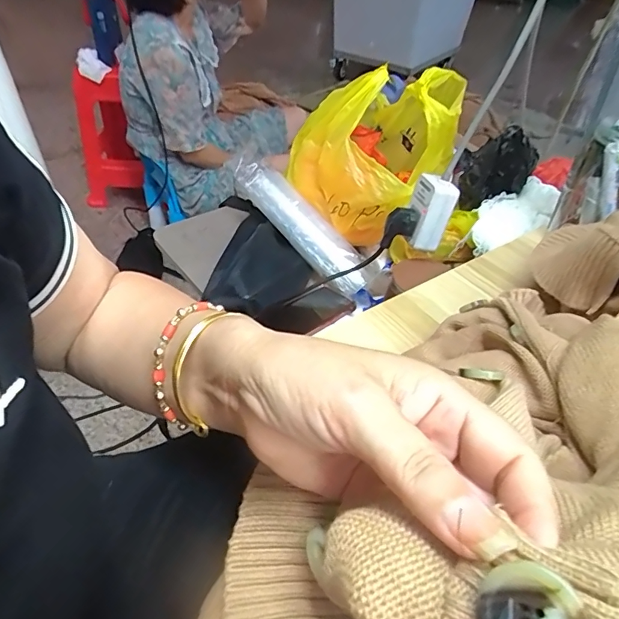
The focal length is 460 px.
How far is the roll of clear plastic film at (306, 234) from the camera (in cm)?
78.9
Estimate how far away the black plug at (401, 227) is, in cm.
61.8
